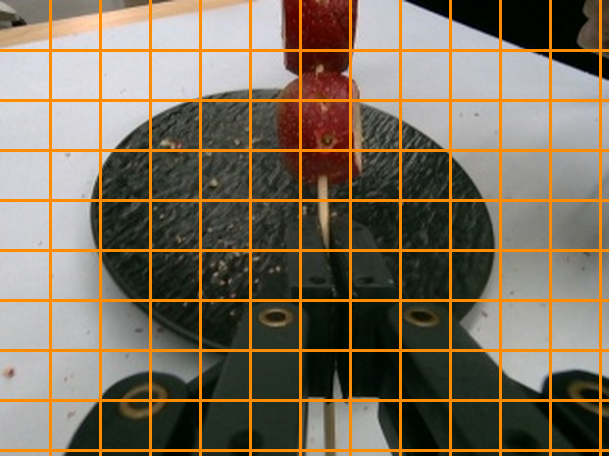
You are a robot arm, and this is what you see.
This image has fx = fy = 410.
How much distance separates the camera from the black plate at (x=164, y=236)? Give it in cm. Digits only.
19.7
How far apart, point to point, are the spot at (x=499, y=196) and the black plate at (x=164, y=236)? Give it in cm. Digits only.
21.4
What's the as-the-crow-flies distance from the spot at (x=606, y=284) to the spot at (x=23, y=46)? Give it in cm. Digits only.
46.4
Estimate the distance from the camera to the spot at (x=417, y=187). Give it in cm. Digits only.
25.0
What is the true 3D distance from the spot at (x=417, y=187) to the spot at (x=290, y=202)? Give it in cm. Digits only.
7.8
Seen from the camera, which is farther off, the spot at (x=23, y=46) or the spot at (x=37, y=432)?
spot at (x=23, y=46)
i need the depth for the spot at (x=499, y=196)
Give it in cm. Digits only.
27.9
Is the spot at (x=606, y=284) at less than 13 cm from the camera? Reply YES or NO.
NO
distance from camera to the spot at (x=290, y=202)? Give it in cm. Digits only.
23.5
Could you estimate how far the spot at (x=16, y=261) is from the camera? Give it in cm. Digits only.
19.2
